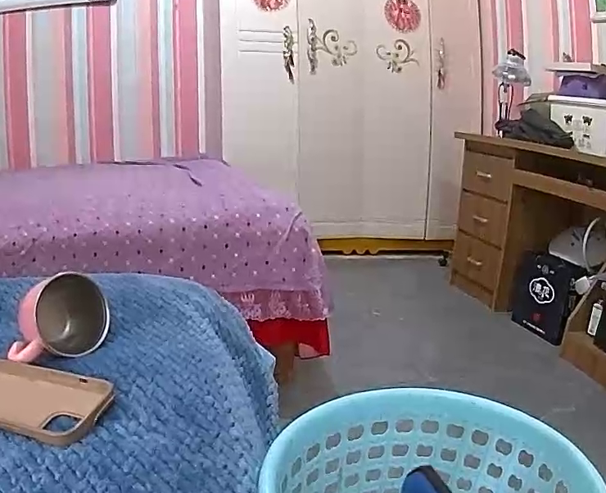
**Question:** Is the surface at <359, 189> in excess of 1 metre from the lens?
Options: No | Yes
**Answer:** Yes

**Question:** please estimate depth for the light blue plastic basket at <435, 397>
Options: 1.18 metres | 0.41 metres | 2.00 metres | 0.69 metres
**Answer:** 0.41 metres

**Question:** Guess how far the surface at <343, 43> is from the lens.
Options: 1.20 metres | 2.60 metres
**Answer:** 2.60 metres

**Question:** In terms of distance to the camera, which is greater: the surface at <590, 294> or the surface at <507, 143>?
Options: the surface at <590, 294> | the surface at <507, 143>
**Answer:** the surface at <507, 143>

